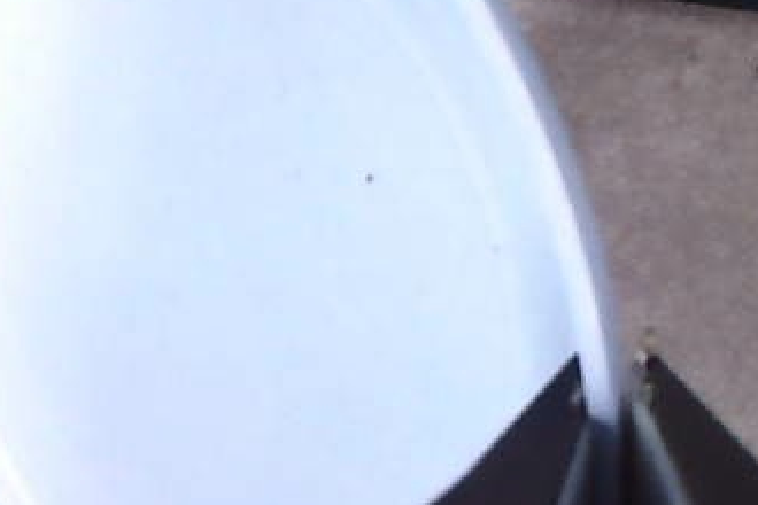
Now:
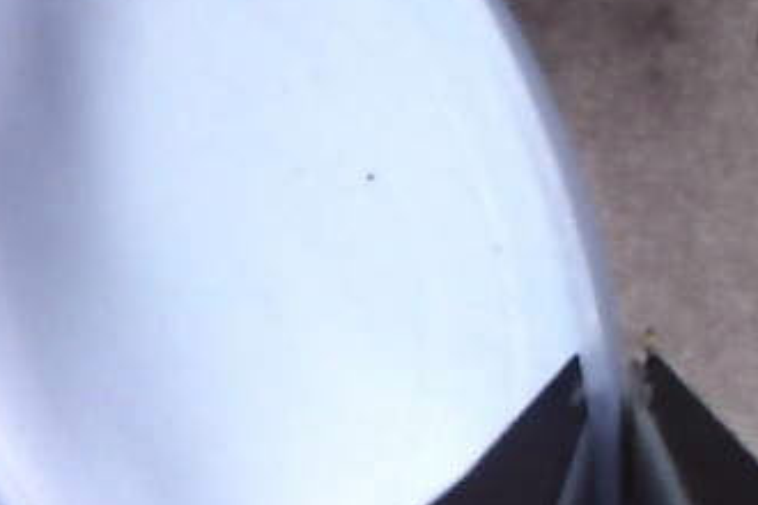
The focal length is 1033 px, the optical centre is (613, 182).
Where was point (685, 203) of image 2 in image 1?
[679, 181]
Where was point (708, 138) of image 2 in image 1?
[703, 135]
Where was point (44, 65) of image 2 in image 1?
out of view
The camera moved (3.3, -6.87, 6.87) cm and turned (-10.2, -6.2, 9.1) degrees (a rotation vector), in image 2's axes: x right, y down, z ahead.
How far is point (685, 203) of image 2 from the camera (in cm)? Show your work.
Match in image 1: (679, 181)
Lens distortion: small
With the camera's turn undone = (679, 181) rotated by (10.2, 6.2, -9.1) degrees = (778, -25)
Disparity in y = -25 - 203 = -228 px
Pixels from centre = -25 - 182 = -207 px
Depth = (focal length · move down - pixels from centre · move ahead) / disparity = (1033 · (-6.87) - (-207) · 6.87) / (-228) = (-7096.71 - (-1422.09)) / (-228) = -5674.62 / (-228) = 24.9 cm
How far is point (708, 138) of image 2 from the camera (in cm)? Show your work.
Match in image 1: (703, 135)
Lens distortion: small
With the camera's turn undone = (703, 135) rotated by (10.2, 6.2, -9.1) degrees = (797, -78)
Disparity in y = -78 - 138 = -216 px
Pixels from centre = -78 - 182 = -260 px
Depth = (focal length · move down - pixels from centre · move ahead) / disparity = (1033 · (-6.87) - (-260) · 6.87) / (-216) = (-7096.71 - (-1786.2)) / (-216) = -5310.51 / (-216) = 24.6 cm
